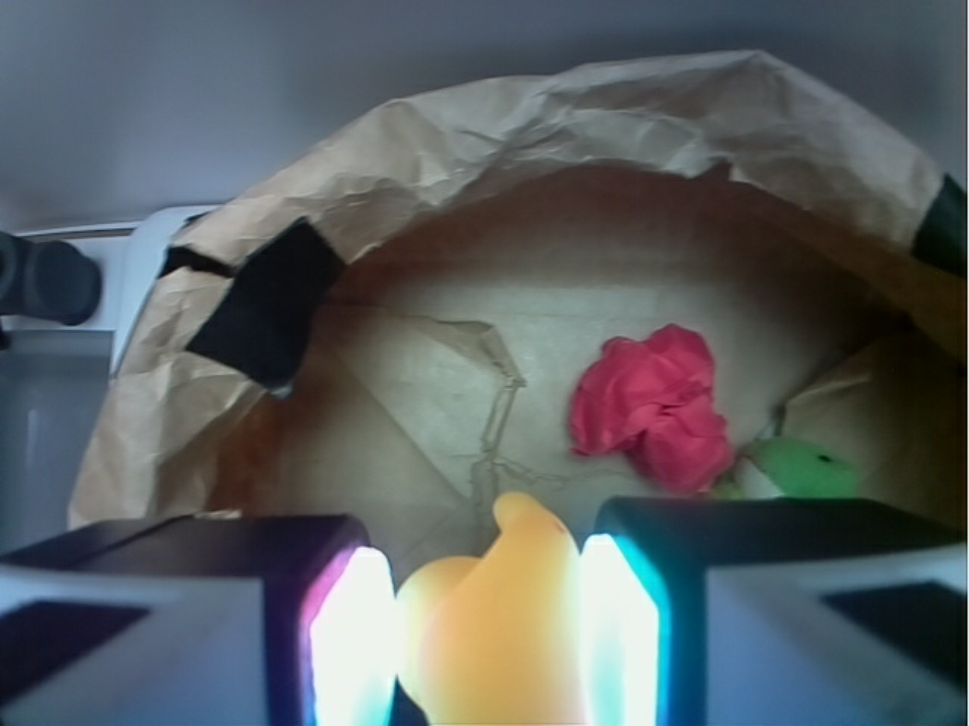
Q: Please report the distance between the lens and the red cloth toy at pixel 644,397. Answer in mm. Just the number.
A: 149
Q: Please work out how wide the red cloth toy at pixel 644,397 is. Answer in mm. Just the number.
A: 46
